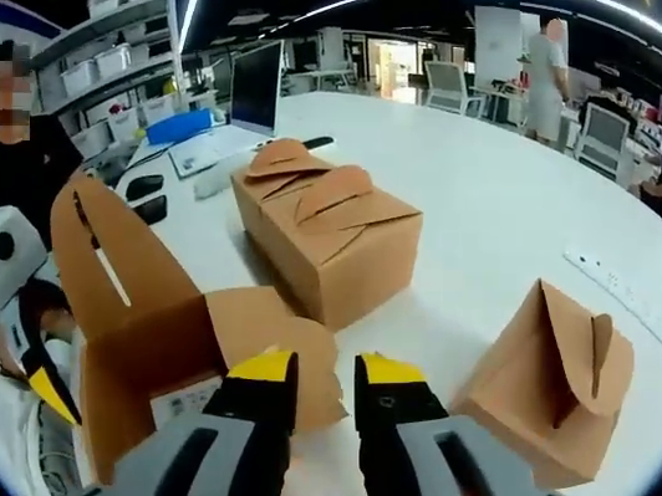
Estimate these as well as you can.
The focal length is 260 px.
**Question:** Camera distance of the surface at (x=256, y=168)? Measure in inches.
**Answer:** 9.7

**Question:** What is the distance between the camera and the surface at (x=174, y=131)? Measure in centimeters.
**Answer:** 84.5

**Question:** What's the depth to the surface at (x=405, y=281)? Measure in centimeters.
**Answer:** 22.7

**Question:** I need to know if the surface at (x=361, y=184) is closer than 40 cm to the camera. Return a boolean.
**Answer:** true

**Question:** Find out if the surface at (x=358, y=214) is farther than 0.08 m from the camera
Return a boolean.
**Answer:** true

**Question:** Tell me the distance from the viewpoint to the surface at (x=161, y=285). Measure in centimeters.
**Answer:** 13.1

